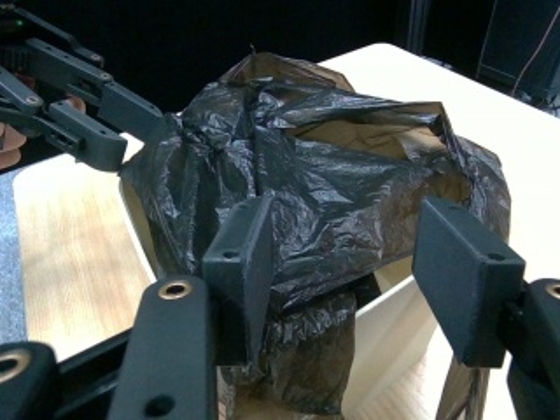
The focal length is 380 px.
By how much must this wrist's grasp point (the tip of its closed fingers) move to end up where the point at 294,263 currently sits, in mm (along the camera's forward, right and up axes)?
(25, -11, -11)

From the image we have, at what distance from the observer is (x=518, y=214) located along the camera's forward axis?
1.135 ft

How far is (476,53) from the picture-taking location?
1.422 m

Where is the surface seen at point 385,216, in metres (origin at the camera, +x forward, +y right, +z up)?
(0.159, 0.045, -0.003)

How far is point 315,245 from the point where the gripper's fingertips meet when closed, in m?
0.033

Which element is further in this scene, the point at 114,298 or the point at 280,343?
the point at 114,298

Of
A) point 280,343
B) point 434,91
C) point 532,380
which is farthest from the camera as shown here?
point 434,91

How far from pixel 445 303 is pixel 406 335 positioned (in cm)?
14.8

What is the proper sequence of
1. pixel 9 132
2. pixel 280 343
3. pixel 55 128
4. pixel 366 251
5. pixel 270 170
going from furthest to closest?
pixel 9 132 > pixel 55 128 > pixel 270 170 > pixel 366 251 > pixel 280 343

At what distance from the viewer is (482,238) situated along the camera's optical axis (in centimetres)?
7.8

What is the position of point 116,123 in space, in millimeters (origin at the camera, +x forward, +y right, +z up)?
(251, -105, 56)

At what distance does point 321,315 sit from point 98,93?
206 mm

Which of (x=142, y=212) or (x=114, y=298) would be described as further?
(x=114, y=298)

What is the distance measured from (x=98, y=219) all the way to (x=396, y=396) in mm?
335

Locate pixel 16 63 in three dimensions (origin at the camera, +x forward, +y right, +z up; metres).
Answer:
(0.236, -0.156, 0.087)

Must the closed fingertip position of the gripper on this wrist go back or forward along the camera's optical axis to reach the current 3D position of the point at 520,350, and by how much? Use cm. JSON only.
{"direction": "back", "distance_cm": 4.5}

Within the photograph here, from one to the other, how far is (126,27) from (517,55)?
135.4cm

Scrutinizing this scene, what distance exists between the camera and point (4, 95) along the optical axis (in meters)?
0.199

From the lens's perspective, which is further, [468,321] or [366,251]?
[366,251]

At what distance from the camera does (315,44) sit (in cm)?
109.9

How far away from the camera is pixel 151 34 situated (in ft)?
2.763

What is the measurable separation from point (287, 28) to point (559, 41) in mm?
991

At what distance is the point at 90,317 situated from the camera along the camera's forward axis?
1.072ft

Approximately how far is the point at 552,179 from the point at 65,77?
0.437m

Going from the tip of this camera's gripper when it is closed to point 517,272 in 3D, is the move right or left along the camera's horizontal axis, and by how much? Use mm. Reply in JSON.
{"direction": "right", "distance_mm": 28}

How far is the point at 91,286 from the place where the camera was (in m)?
0.351

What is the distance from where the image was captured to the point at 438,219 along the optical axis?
90 millimetres
